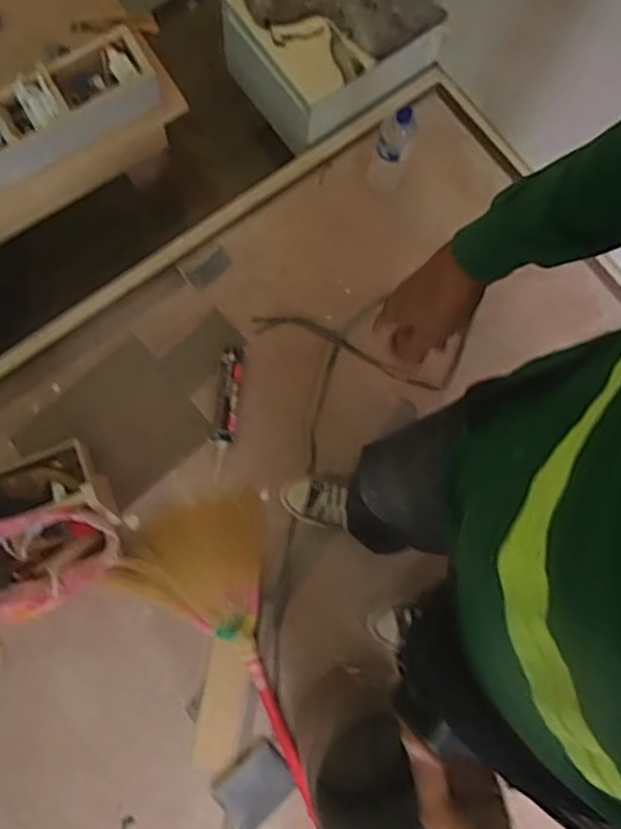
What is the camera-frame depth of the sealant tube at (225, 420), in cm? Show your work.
Edge pixels: (233, 346), (217, 478)
Real span across the view ≈ 30.0 cm
Span in pixels = √((233 - 217)² + (478 - 346)²) = 133 px
Focal length ≈ 660 px
Depth = focal length · real span / span in pixels = 660 · 30.0 / 133 = 148.9 cm
